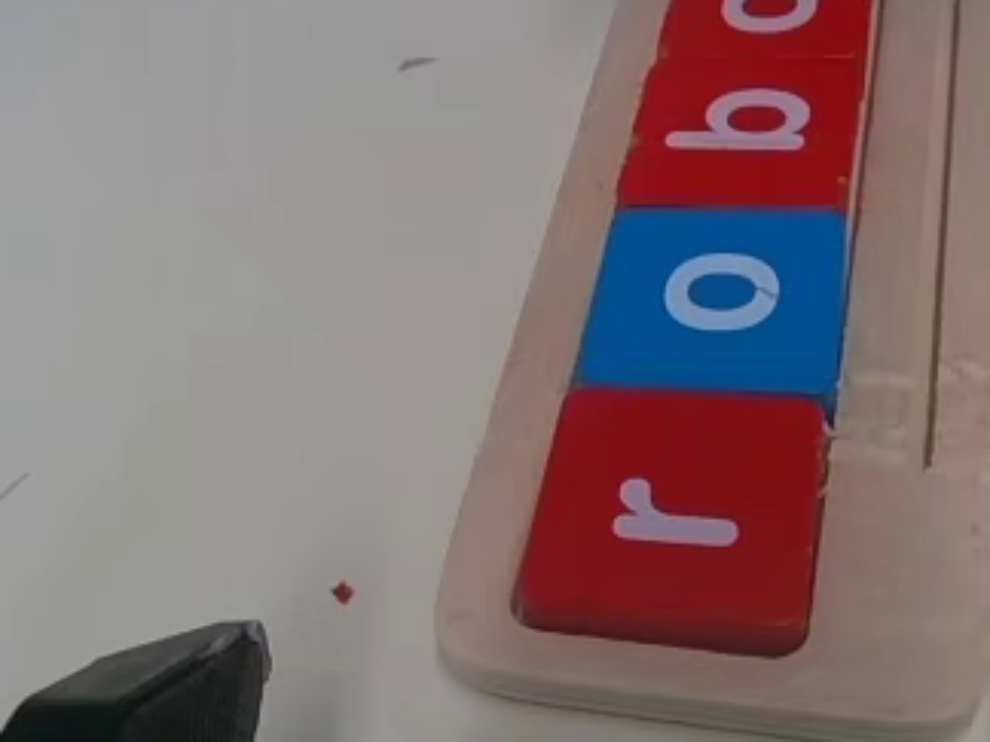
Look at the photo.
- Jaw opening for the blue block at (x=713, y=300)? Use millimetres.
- The blue block at (x=713, y=300) is approximately 29 mm in width.
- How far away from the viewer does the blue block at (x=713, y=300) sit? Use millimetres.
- Judging by eye, the blue block at (x=713, y=300) is 138 mm from the camera.
